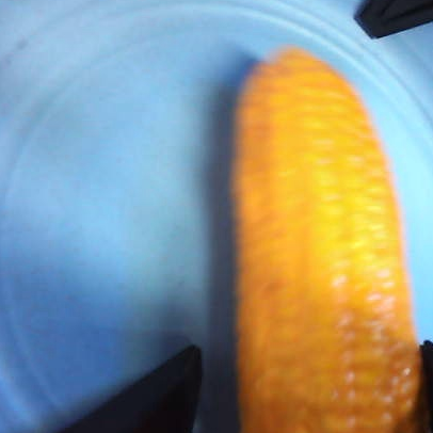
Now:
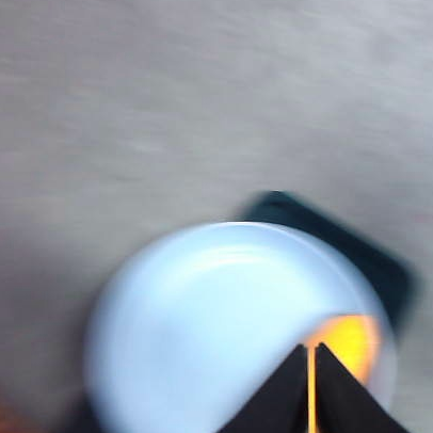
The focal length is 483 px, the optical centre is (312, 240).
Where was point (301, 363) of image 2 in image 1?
on the gripper
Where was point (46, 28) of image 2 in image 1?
out of view
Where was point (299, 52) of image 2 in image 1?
out of view
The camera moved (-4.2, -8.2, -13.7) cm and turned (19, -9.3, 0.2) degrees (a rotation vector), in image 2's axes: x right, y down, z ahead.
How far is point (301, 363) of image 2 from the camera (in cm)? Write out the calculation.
In image 1: it moves with the camera, so can't triangulate
Depth by eye ≈ 10.9 cm
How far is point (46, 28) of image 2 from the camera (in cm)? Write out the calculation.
In image 1: out of view, so can't triangulate
Depth by eye ≈ 50.3 cm
